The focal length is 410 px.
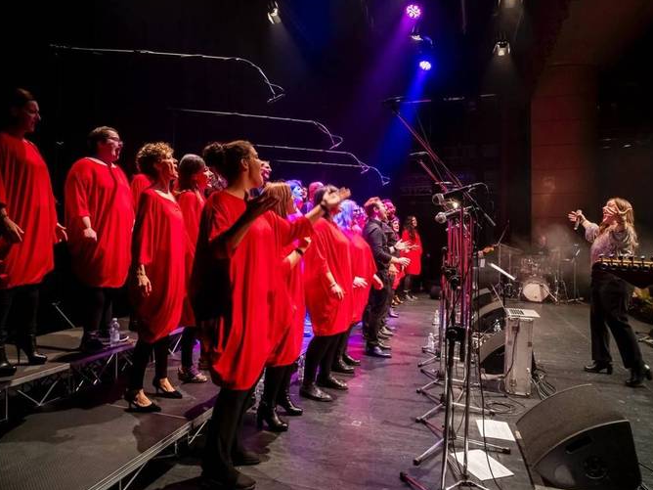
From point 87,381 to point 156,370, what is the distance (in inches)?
49.5

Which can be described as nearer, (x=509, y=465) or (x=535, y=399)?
(x=509, y=465)

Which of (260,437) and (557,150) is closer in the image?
(260,437)

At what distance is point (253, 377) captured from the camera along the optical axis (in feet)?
7.64

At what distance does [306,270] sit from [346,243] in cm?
51

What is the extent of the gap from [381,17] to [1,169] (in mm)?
9558

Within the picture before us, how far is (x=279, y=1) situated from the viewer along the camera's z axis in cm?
831

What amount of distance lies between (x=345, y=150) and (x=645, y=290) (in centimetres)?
841

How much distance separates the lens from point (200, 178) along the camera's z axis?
374cm

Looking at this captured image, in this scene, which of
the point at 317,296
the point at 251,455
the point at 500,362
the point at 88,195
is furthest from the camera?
the point at 500,362

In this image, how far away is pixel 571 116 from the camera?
1213 centimetres

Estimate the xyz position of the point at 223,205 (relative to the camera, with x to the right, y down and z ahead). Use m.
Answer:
(-0.58, -0.22, 2.32)

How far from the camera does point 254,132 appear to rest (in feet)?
24.9

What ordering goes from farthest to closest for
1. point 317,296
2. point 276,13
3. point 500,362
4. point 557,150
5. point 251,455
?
1. point 557,150
2. point 276,13
3. point 500,362
4. point 317,296
5. point 251,455

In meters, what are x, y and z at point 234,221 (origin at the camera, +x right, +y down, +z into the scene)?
(-0.52, -0.13, 2.32)

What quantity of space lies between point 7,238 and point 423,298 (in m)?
11.4

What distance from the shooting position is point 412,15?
943cm

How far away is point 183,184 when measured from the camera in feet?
12.2

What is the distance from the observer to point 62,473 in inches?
84.0

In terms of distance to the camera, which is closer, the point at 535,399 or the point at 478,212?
the point at 478,212

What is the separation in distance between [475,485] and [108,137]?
3.79 metres

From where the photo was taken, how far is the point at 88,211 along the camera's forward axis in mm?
3360

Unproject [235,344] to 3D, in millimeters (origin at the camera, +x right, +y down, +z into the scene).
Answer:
(-503, 548, 2253)
